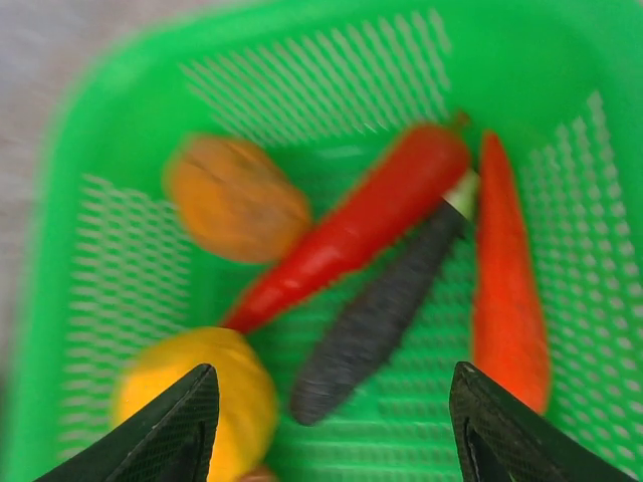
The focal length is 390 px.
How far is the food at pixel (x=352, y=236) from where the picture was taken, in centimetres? 20.9
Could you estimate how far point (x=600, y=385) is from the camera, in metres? 0.156
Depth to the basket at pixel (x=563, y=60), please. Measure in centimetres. 15.5
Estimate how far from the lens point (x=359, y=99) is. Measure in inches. 8.6
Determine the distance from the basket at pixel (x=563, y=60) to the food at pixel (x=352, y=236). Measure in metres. 0.119
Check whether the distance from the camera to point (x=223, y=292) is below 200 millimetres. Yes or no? No
